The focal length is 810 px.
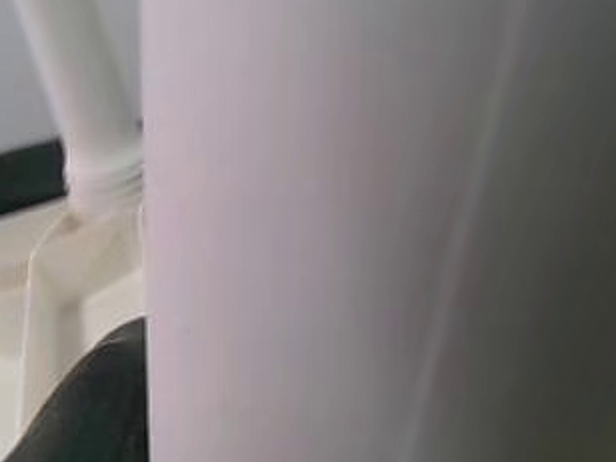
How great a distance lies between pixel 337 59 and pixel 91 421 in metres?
0.036

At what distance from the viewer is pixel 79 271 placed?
39.6 cm

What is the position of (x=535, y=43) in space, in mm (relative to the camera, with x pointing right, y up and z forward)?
(12, 10, 44)

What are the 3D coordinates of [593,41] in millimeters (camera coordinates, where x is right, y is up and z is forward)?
(15, 10, 44)

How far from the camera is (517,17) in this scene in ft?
0.144

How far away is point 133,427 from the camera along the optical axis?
2.54 inches

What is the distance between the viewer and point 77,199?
1.364 ft

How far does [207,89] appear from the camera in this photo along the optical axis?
0.178 ft

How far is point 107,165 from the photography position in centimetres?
41.6

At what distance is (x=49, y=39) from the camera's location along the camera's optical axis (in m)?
0.396

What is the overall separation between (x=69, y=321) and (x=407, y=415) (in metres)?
0.333

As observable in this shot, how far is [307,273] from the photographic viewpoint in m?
0.053

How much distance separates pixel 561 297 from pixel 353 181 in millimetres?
15

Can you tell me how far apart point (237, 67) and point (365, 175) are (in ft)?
0.036

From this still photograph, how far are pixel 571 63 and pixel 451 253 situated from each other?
0.042 feet

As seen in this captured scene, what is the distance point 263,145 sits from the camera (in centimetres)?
5.2

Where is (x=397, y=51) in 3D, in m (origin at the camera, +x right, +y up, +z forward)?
(0.005, 0.010, 0.046)
